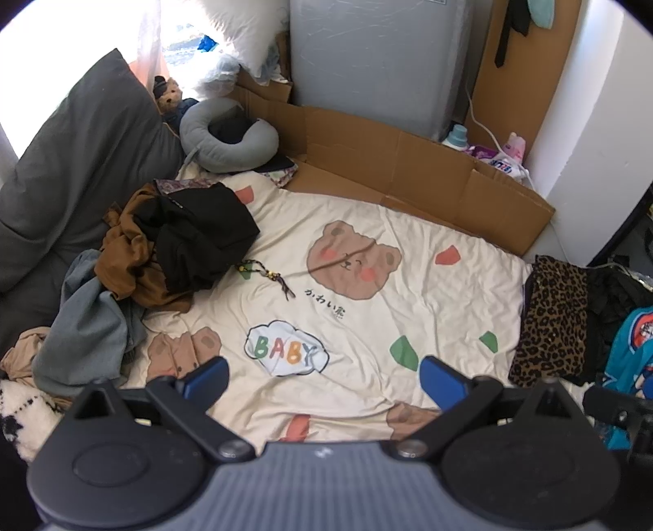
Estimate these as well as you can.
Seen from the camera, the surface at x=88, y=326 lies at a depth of 48.0 cm.
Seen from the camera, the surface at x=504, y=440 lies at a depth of 5.5 cm.
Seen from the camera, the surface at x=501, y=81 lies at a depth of 62.9 cm.
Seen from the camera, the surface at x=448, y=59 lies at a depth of 52.0 cm.
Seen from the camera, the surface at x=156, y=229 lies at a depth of 60.5 cm.
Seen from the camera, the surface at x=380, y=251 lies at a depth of 73.0 cm.
